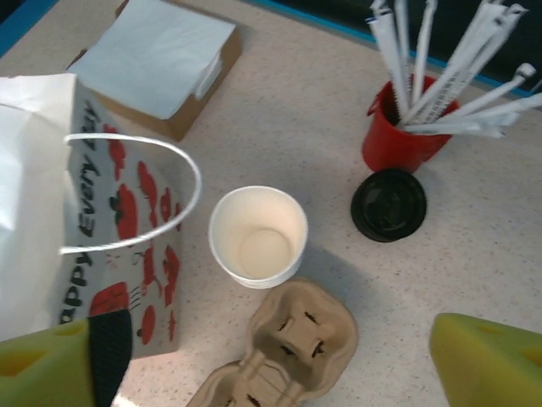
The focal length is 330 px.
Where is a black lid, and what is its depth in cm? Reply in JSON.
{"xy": [389, 205], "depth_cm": 42.6}
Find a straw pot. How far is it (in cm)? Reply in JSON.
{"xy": [398, 140], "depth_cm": 40.7}
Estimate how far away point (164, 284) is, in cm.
38.5
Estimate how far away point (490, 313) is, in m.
0.42
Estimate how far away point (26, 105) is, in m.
0.27
